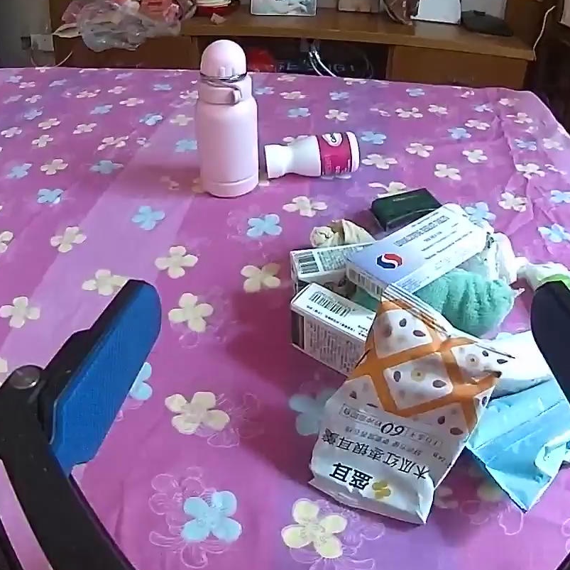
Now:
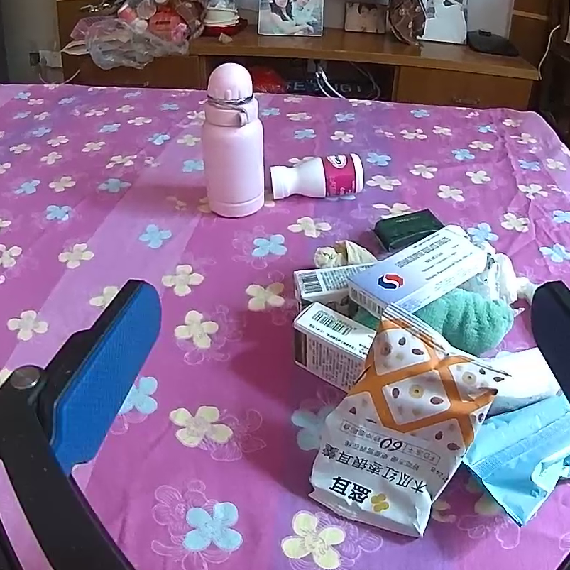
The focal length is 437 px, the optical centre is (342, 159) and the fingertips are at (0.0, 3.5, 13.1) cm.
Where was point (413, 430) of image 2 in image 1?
[415, 414]
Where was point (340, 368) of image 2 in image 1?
[338, 350]
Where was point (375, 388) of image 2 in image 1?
[376, 371]
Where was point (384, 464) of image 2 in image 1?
[385, 450]
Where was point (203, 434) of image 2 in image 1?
[199, 421]
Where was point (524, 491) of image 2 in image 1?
[527, 476]
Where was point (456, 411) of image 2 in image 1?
[458, 394]
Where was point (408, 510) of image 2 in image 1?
[410, 497]
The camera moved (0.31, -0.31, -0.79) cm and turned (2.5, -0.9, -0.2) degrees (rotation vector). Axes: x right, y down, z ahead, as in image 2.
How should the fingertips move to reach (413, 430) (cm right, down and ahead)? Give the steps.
Match in image 1: (415, 414)
Lens distortion: too large to triangulate
Depth by eye ≈ 21.1 cm
Right of the camera ≈ 4.0 cm
Down from the camera ≈ 15.3 cm
From the fingertips = (right, down, depth) − fingertips = (4.0, 15.3, 21.1) − (0.0, 3.5, 13.1) = (4.0, 11.8, 8.0) cm
Between the fingers? no
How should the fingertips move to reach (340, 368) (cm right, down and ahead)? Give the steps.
Match in image 1: (338, 350)
Lens distortion: too large to triangulate
Depth by eye ≈ 28.0 cm
Right of the camera ≈ -0.1 cm
Down from the camera ≈ 14.5 cm
From the fingertips = (right, down, depth) − fingertips = (-0.1, 14.5, 28.0) − (0.0, 3.5, 13.1) = (-0.1, 11.0, 14.9) cm
Between the fingers? no
